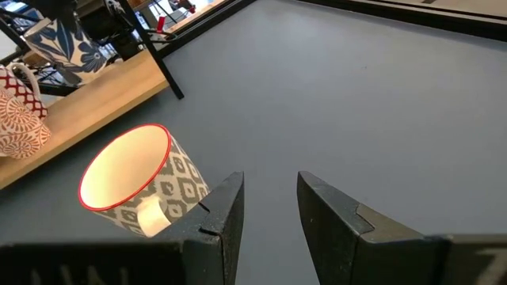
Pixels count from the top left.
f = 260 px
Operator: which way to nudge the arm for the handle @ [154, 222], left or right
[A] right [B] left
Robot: [B] left
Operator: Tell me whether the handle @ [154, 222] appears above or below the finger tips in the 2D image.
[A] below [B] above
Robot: [A] below
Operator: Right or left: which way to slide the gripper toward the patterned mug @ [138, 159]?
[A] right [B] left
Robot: [B] left
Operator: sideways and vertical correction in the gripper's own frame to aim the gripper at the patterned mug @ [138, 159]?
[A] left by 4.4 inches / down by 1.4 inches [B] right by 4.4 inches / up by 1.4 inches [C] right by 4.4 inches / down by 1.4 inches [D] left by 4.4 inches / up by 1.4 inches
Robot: [A] left by 4.4 inches / down by 1.4 inches
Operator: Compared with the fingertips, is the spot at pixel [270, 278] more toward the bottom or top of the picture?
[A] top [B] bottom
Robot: [B] bottom
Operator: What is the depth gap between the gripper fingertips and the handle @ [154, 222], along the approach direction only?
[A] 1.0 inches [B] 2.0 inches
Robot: [B] 2.0 inches
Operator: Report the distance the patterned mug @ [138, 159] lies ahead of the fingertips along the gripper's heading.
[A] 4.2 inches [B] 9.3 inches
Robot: [A] 4.2 inches
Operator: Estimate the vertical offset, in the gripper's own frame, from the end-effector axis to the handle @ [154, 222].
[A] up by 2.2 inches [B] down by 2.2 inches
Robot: [B] down by 2.2 inches
